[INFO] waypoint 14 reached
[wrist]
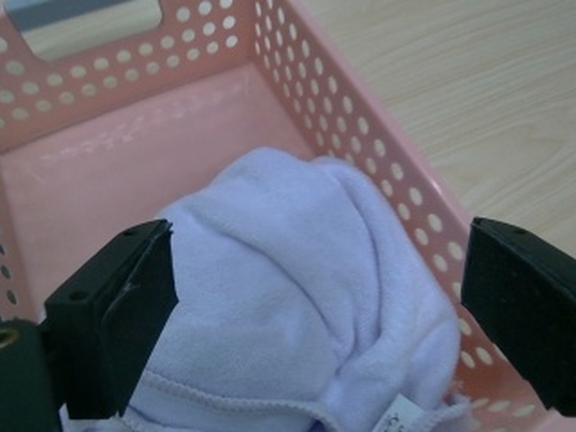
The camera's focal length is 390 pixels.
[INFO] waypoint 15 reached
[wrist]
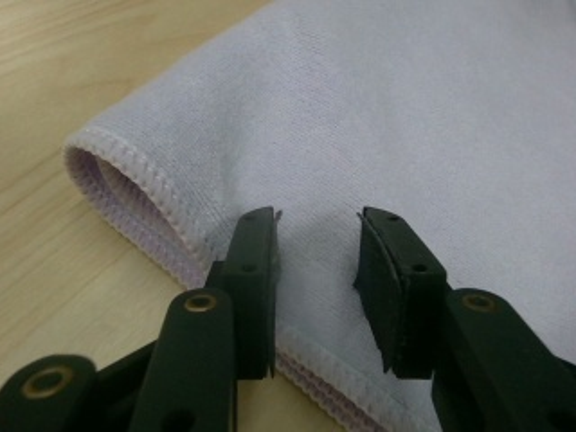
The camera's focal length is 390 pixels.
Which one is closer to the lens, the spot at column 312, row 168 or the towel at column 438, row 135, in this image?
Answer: The spot at column 312, row 168.
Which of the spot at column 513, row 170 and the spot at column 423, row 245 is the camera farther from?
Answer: The spot at column 513, row 170.
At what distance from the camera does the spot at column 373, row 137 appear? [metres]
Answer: 0.13 metres.
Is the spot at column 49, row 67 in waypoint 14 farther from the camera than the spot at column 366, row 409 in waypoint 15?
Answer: Yes.
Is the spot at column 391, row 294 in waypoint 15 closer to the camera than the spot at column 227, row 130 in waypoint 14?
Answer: Yes.
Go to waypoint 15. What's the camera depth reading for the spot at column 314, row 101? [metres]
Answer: 0.13 metres.
